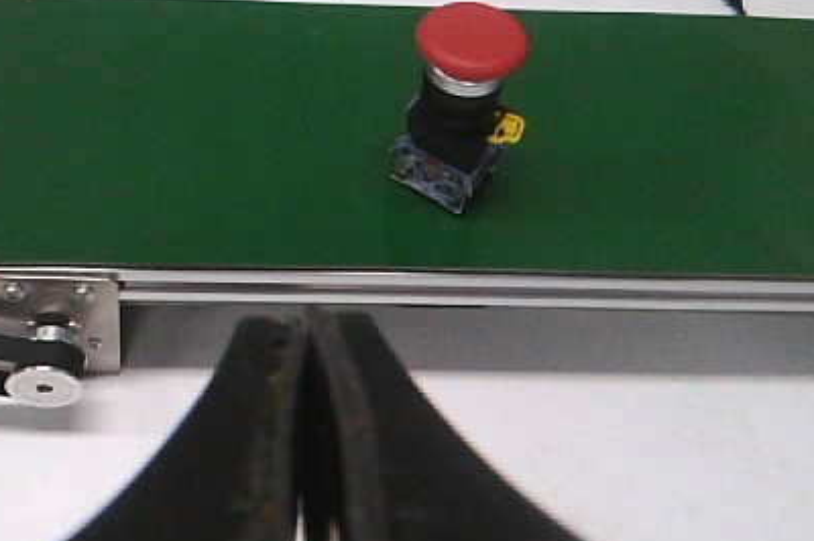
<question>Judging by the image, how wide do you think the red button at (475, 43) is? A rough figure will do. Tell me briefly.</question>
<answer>Somewhere near 4 cm.</answer>
